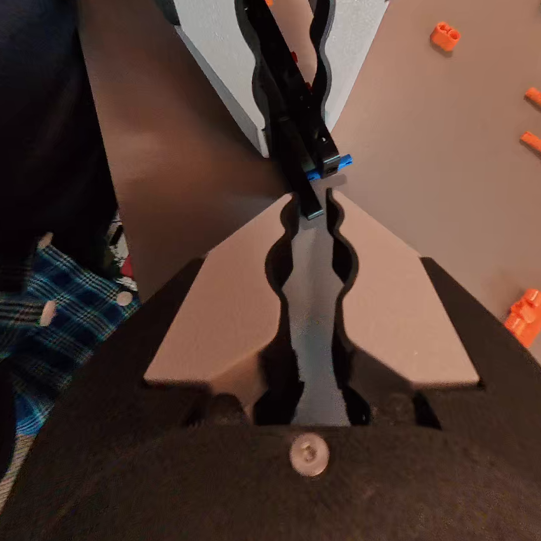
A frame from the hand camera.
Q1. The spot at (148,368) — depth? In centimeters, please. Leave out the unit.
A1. 7.2

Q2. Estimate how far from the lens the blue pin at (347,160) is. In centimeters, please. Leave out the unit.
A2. 14.5

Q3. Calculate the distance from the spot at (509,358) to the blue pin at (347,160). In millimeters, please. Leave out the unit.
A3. 107

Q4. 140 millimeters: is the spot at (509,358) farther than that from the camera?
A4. No.

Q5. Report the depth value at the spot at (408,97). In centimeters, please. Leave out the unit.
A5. 16.3

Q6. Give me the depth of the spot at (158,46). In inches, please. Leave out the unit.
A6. 6.4

